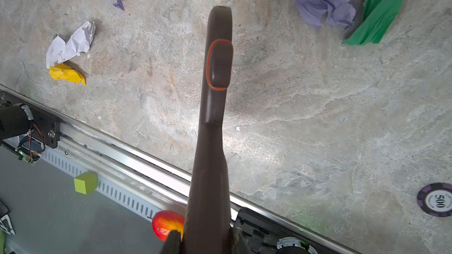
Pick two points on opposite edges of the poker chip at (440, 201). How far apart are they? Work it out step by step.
Actual span ≈ 3.9 cm
Edge pixels: (440, 182), (440, 216)
Apparent span = 216 - 182 = 34 px
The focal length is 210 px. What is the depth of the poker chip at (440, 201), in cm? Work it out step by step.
Distance = focal length · actual span / apparent span = 210 · 3.9 / 34 = 24.1 cm
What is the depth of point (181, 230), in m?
0.350
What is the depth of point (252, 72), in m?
0.299
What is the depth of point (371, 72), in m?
0.250
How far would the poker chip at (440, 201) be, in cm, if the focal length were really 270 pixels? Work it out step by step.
Distance = focal length · actual span / apparent span = 270 · 3.9 / 34 = 31.0 cm
